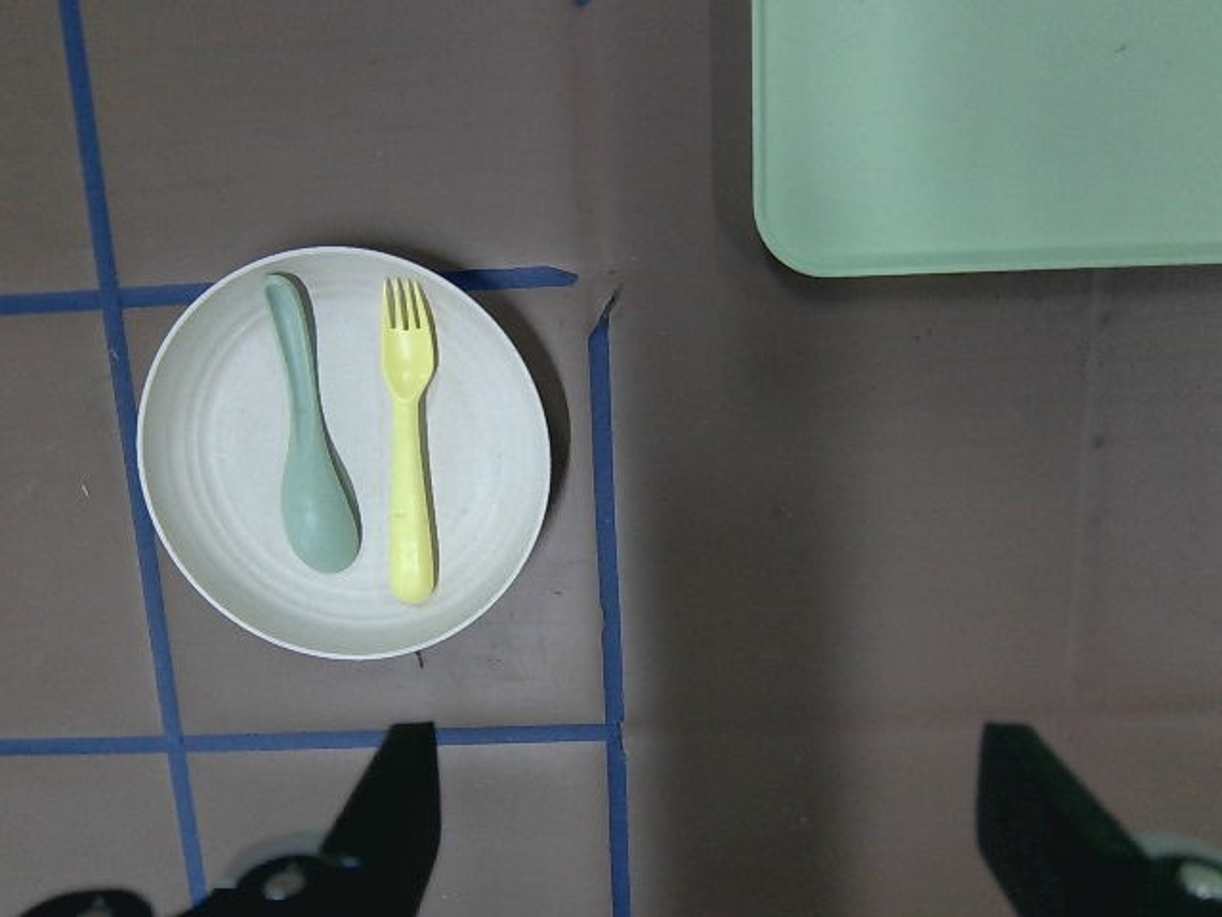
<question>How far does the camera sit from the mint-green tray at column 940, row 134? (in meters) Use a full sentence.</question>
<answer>The z-distance from the camera to the mint-green tray at column 940, row 134 is 0.429m.</answer>
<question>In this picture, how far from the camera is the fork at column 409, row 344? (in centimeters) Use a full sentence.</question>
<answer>In this image, the depth of the fork at column 409, row 344 is roughly 44.2cm.</answer>
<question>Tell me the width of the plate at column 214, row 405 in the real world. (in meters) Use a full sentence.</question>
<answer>The real-world width of the plate at column 214, row 405 is close to 0.206m.</answer>
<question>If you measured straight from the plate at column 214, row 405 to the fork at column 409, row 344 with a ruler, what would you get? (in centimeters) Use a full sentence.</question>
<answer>The segment joining the plate at column 214, row 405 and the fork at column 409, row 344 has a length of 10.9cm.</answer>
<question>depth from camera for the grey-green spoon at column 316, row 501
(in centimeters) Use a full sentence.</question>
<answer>The camera is separated from the grey-green spoon at column 316, row 501 by 46.5cm.</answer>
